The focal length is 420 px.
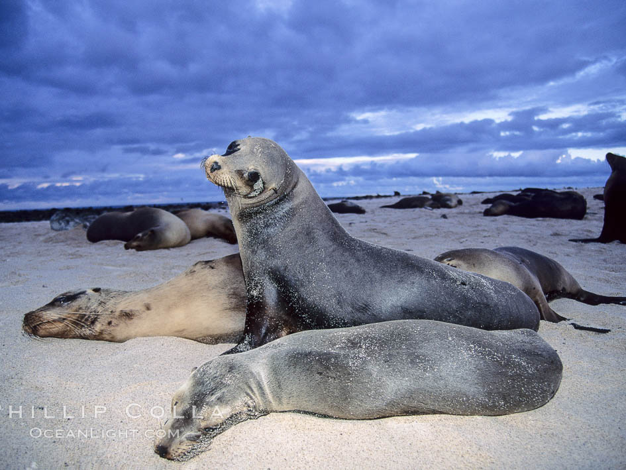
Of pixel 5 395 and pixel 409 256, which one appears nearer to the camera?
pixel 5 395

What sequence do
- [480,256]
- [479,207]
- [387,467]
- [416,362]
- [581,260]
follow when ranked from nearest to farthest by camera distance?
1. [387,467]
2. [416,362]
3. [480,256]
4. [581,260]
5. [479,207]

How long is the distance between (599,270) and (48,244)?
9848 mm

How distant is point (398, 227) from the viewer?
964 cm

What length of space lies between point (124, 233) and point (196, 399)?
25.7ft

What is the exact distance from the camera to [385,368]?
2130mm

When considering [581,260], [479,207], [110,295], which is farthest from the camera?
[479,207]

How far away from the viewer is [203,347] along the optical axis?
10.3ft

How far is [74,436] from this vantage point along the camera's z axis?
6.55ft

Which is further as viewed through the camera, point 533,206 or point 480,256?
point 533,206

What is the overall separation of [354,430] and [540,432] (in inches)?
35.4

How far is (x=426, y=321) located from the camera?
2495 mm

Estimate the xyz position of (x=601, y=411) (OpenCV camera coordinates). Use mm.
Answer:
(1510, 922, 2239)

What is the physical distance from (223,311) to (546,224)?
9.17m

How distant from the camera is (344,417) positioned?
212cm

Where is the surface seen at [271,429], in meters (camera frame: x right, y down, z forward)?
(-0.21, 0.95, 2.07)

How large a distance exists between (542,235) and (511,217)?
3.48 m

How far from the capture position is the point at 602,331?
133 inches

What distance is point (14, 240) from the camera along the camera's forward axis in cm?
938

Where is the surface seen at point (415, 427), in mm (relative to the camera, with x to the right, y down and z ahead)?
(502, 945, 2082)

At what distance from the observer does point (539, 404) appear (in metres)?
2.22

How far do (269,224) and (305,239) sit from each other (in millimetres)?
289

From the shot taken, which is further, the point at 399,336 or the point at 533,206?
the point at 533,206
